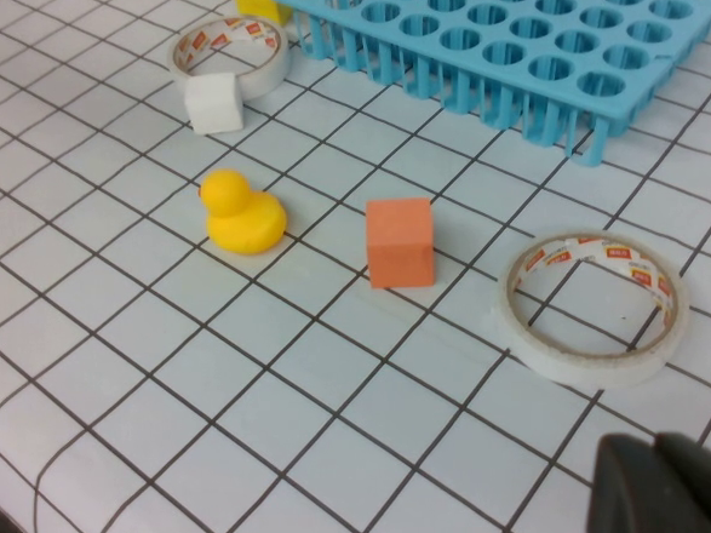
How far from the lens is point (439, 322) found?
39.5cm

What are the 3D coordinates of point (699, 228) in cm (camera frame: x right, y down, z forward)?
(19.7, -2.2, 42.5)

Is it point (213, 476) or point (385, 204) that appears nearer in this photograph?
point (213, 476)

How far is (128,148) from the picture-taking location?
52.0 cm

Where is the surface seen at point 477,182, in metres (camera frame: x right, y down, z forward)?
(0.077, -0.053, 0.465)

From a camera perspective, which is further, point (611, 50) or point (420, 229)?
point (611, 50)

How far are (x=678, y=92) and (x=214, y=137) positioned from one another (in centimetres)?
32.0

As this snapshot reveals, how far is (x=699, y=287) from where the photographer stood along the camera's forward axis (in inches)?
15.67

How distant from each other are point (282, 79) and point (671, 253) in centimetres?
30.8

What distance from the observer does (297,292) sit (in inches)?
16.41

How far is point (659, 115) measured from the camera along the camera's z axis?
0.49 metres

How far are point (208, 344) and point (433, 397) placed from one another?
0.12m

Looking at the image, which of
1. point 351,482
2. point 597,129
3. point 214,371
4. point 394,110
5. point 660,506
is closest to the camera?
point 660,506

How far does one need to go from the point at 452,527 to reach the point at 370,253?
14.6 cm

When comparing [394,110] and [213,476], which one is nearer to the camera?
[213,476]

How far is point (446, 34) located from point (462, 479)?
0.30 m

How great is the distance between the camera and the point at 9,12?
66.0 centimetres

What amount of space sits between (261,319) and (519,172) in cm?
19.0

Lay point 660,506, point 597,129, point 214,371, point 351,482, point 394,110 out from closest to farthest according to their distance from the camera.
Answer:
point 660,506
point 351,482
point 214,371
point 597,129
point 394,110

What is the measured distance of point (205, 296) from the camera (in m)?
0.42

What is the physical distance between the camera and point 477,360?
377 mm

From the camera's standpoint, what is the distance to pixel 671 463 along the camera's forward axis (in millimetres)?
100

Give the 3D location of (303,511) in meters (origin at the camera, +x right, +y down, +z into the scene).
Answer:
(-0.024, 0.112, 0.331)
